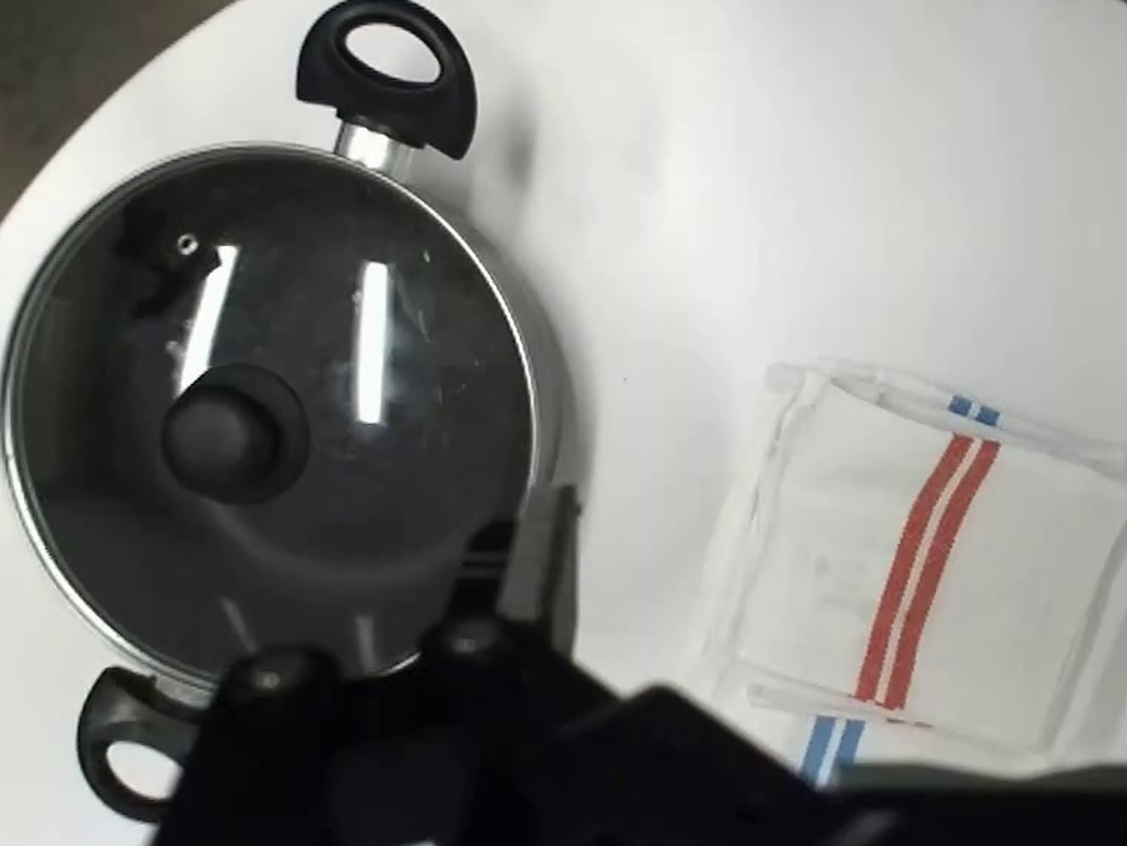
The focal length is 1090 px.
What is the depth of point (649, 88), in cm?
54.7
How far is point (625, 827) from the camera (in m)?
0.088
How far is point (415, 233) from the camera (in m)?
0.522
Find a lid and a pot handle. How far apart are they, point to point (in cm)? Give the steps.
Lid: pixel (412, 461), depth ≈ 58.3 cm
Pot handle: pixel (427, 113), depth ≈ 45.2 cm
Difference in the image plane ≈ 15.6 cm
Depth difference = 58.3 - 45.2 = 13.1 cm
Distance = sqrt(difference in the image plane^2 + depth difference^2) = sqrt(15.6^2 + 13.1^2) = 20.4 cm
